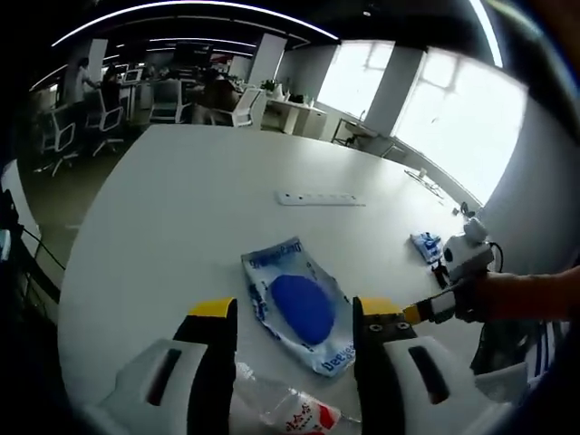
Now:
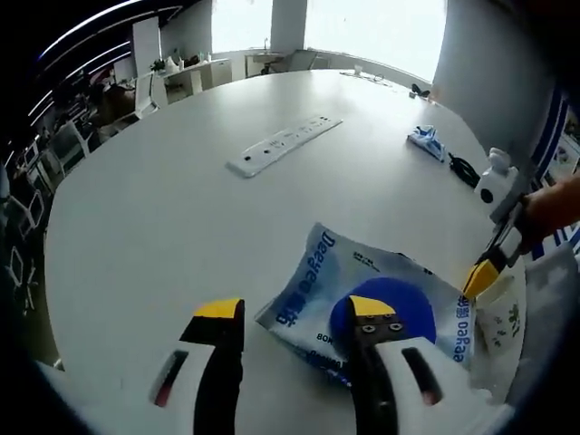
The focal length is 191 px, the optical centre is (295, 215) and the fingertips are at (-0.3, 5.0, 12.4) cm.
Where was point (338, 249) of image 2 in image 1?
[299, 254]
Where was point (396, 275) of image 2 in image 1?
[324, 288]
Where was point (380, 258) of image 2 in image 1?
[320, 274]
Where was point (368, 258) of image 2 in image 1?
[313, 269]
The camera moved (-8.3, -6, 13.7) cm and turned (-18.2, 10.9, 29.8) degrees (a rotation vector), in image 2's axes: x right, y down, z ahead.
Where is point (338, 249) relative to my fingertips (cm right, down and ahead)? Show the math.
Same point in image 1: (299, 254)
Lens distortion: small
Corrected for the turn = (299, 254) rotated by (18.2, -10.9, -29.8) degrees = (267, 198)
Shift in x = 267 - 338 = -71 px
Pixels from centre = 267 - 295 = -28 px
Depth = (focal length * move right - pixels from centre * move ahead) / shift = (191 * (-8.3) - (-28) * 13.7) / (-71) = (-1585.3 - (-383.6)) / (-71) = -1201.7 / (-71) = 16.9 cm
Right of the camera: about 4.0 cm
Down from the camera: about 3.1 cm
From the fingertips = (right, down, depth) - fingertips = (4.0, 3.1, 16.9) - (-0.3, 5.0, 12.4) = (4.3, -1.9, 4.5) cm
Would closing now pinch that exact spot? no
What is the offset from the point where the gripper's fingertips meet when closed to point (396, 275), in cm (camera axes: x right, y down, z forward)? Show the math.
Same point in image 1: (324, 288)
Lens distortion: too large to triangulate
Depth by eye: about 16.4 cm
Right of the camera: about 10.1 cm
Down from the camera: about 5.9 cm
From the fingertips = (right, down, depth) - fingertips = (10.1, 5.9, 16.4) - (-0.3, 5.0, 12.4) = (10.4, 0.9, 4.0) cm
Would closing now pinch that exact spot? no
